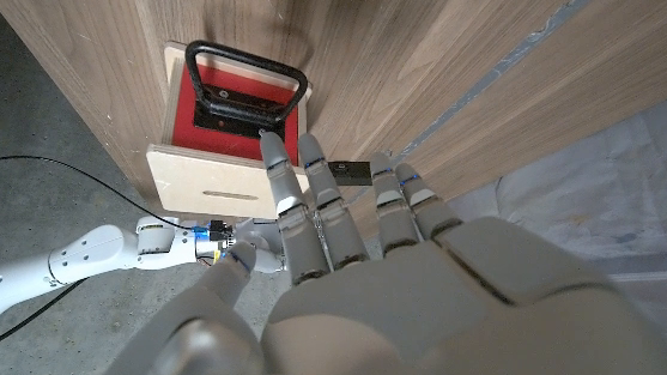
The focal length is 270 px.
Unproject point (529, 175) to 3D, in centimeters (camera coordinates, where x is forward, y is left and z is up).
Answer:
(52.4, -36.9, 1.9)

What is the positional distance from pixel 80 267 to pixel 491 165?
28.33 inches

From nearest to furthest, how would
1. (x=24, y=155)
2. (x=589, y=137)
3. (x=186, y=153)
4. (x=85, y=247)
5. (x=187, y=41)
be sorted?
(x=186, y=153), (x=187, y=41), (x=85, y=247), (x=589, y=137), (x=24, y=155)

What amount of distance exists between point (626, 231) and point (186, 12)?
58.6 cm

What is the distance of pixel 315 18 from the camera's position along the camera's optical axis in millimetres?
237

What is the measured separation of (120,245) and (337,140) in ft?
1.256

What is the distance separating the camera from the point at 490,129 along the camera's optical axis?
418 millimetres

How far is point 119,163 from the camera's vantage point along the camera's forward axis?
1.423ft

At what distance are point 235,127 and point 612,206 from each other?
1.728ft

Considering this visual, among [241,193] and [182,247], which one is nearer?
[241,193]

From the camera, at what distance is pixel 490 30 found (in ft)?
0.864

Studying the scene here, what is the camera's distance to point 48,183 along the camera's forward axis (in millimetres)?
774

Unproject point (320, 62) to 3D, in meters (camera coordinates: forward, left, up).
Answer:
(0.280, 0.014, 0.118)

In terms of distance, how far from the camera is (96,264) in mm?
391

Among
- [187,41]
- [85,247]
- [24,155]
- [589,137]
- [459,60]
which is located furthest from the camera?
[24,155]

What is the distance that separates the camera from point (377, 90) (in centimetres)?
32.4

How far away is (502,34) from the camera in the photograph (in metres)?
0.268

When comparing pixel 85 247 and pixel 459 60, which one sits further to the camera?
pixel 85 247

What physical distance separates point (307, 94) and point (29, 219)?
38.31 inches

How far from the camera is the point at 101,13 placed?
217 mm

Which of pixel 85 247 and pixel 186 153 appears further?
pixel 85 247

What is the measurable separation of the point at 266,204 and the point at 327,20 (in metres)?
0.189

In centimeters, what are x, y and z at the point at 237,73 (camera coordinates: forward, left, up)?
(26.9, 9.7, 10.5)
